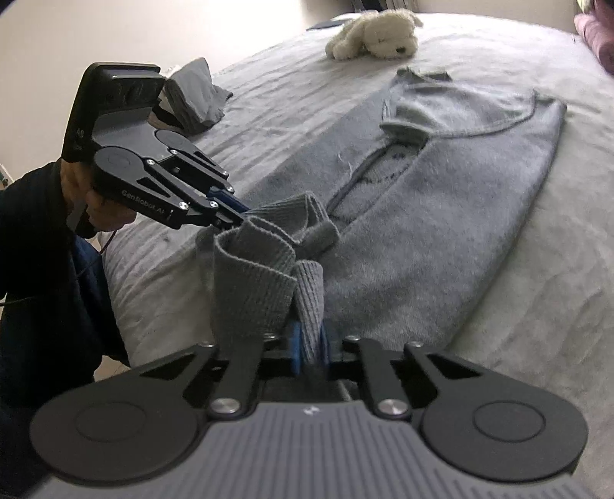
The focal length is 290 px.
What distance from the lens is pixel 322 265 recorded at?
19.5cm

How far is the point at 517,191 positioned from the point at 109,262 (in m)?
0.466

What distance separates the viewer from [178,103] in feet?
1.487

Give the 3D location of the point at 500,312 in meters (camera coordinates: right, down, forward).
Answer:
(0.112, 0.033, 0.137)

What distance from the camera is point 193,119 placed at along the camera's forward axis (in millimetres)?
484

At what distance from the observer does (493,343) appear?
12.9 centimetres

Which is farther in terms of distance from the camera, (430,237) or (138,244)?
(138,244)

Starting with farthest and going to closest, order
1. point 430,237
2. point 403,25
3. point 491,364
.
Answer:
point 403,25 > point 430,237 > point 491,364

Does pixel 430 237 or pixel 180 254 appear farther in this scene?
pixel 180 254

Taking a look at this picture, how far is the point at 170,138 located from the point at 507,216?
0.295 m

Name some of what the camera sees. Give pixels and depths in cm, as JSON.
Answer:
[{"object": "white plush dog", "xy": [376, 34], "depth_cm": 47.2}, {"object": "crumpled grey garment", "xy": [195, 96], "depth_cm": 48.0}]

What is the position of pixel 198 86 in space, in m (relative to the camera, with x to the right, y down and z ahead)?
(-0.239, -0.363, 0.502)

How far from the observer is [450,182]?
0.201 meters

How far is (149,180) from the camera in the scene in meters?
0.172

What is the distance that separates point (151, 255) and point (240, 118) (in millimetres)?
325

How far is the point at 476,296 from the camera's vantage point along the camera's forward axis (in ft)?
0.463

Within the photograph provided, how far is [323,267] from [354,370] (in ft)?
0.356

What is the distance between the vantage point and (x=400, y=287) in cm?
16.2
